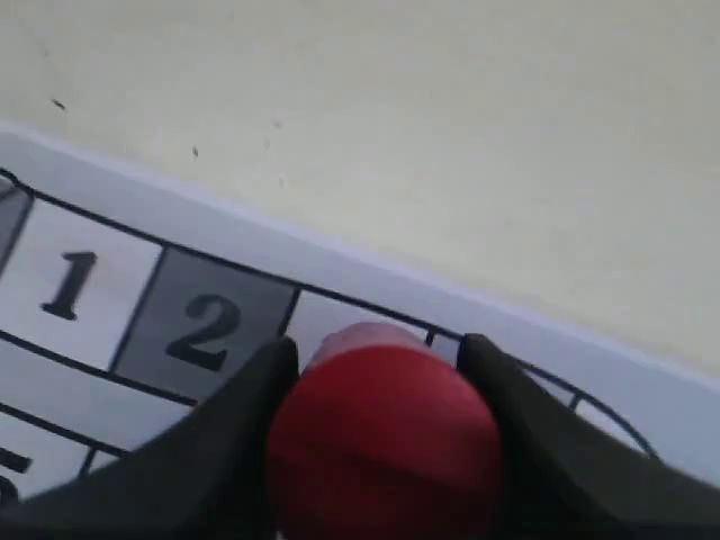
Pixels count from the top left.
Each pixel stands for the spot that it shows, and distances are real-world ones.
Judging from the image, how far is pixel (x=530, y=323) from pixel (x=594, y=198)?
approx. 4.8 centimetres
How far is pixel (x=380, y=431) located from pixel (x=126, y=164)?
approx. 14.7 centimetres
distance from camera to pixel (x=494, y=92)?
approx. 19.4 centimetres
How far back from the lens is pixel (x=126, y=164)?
approx. 18.9 centimetres
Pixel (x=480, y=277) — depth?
approx. 18.3 centimetres
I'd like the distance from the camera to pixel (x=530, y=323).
approx. 18.0 centimetres
